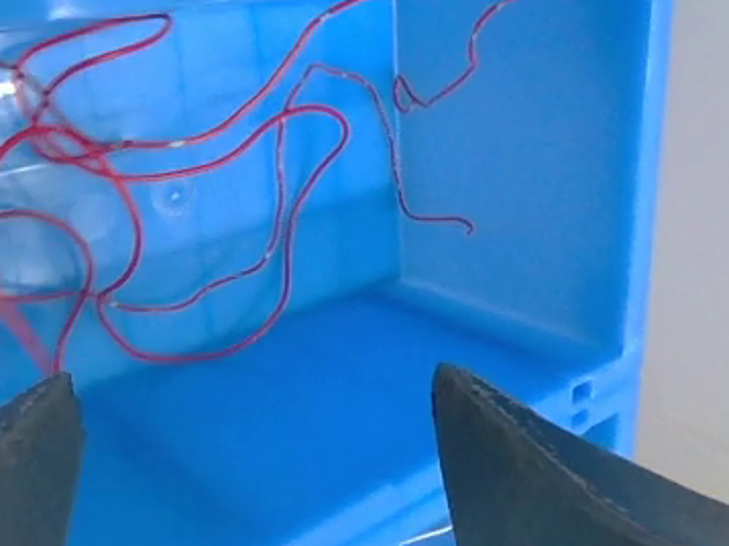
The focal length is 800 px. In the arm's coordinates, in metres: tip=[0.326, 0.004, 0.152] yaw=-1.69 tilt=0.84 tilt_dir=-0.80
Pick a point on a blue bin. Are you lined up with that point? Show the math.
Blue bin: at (253, 477)
Where the gripper would land if it went straight down: (23, 257)
Error right in the image ≈ 0.037 m
Error up in the image ≈ -0.057 m
Image right, in the arm's axes = (cos(yaw), sin(yaw)) = (cos(-1.69), sin(-1.69)) = (-0.119, -0.993)
Image up, in the arm's axes = (-sin(yaw), cos(yaw)) = (0.993, -0.119)
Move = error right × image right + error up × image up = 0.037 × (-0.119, -0.993) + (-0.057) × (0.993, -0.119) = (-0.061, -0.030) m
Goal = tip + move = (0.326, 0.004) + (-0.061, -0.030) = (0.265, -0.026) m
Length of the move = √((-0.061)² + (-0.030)²) = 0.068 m
Lined up (within 0.02 m)? 0.068 ≥ 0.02, so no
